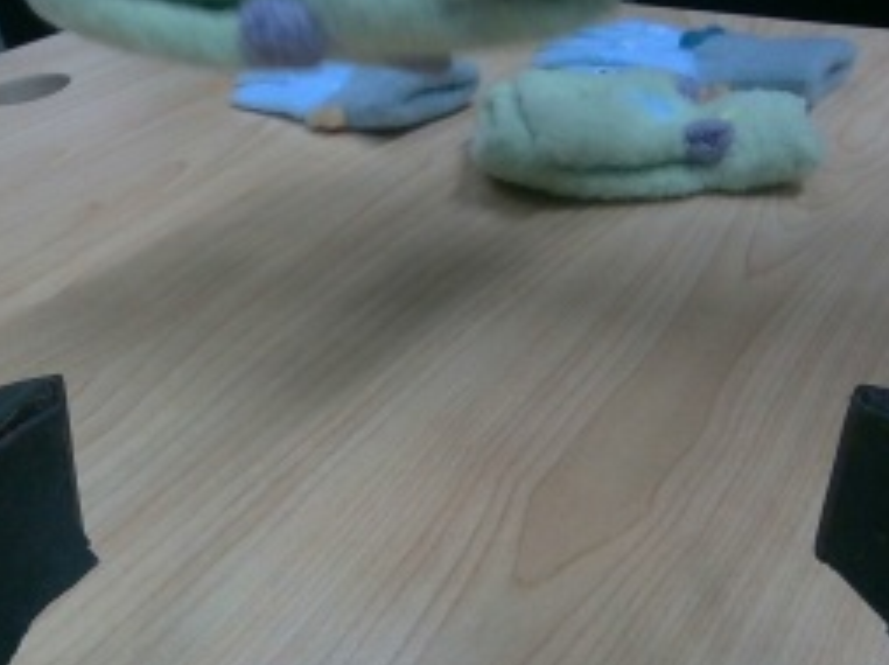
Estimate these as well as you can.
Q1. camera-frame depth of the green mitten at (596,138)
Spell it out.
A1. twenty-five centimetres

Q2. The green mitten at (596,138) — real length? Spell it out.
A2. eleven centimetres

